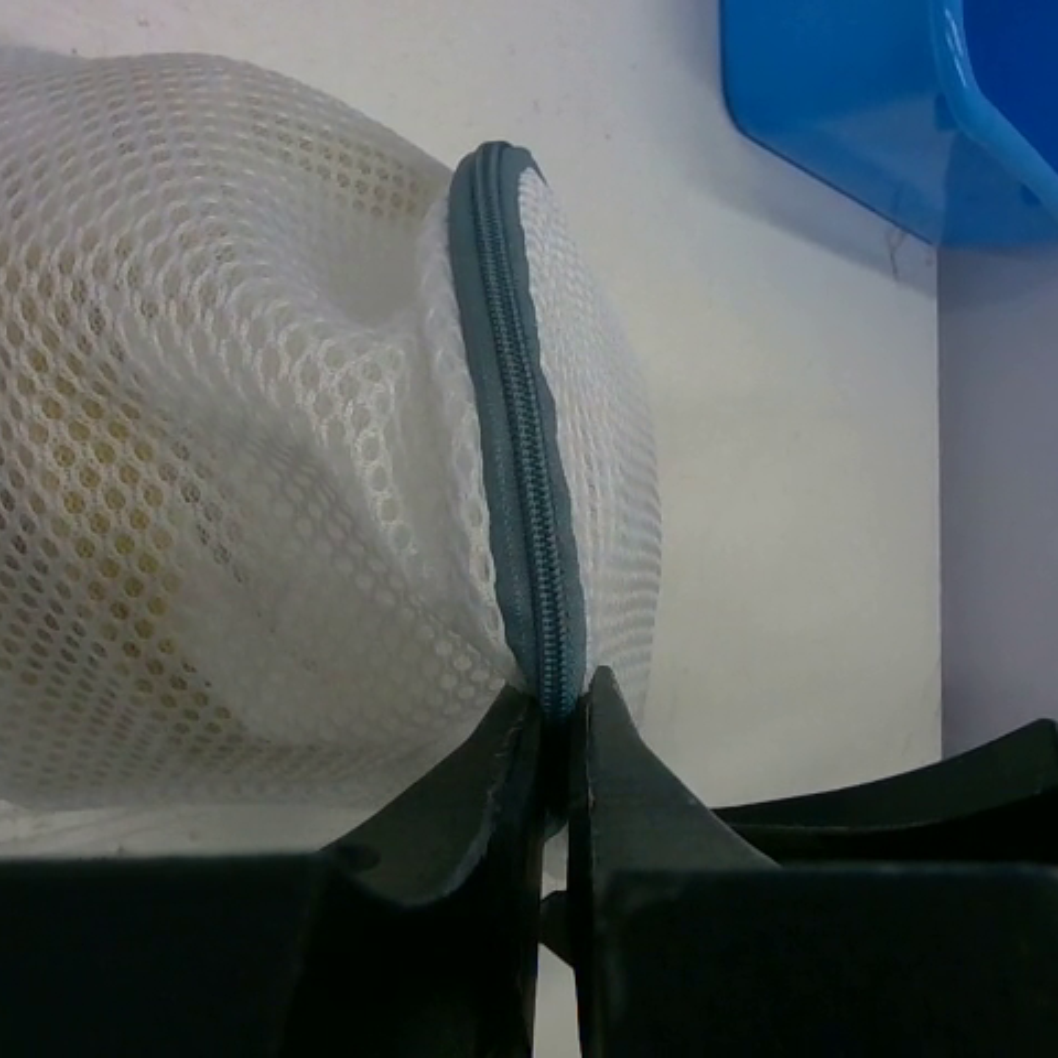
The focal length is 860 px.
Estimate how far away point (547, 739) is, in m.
0.11
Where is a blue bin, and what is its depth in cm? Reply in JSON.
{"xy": [959, 115], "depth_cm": 36.4}
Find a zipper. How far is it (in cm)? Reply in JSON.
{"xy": [530, 505], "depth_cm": 12.0}
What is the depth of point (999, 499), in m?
0.71
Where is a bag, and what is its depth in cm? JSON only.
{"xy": [281, 446], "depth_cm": 12.6}
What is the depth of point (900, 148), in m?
0.44
